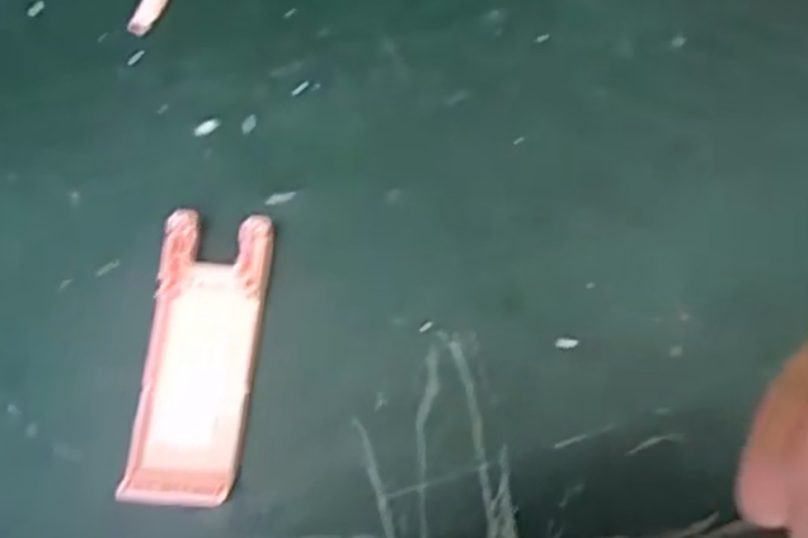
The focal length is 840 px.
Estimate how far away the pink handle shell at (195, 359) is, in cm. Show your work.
Opposite edges: (254, 214), (201, 509)
Actual size ≈ 11.6 cm
Apparent size = sqrt((254 - 201)^2 + (509 - 214)^2) = 300 px
Depth = focal length * actual size / apparent size = 840 * 11.6 / 300 = 32.5 cm
